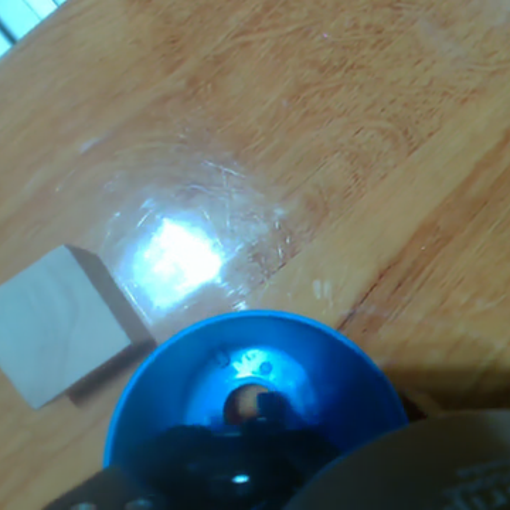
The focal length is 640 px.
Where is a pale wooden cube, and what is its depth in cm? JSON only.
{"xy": [57, 323], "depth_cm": 24.8}
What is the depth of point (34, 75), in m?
0.312
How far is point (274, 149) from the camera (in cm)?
30.6
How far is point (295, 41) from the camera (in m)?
0.310
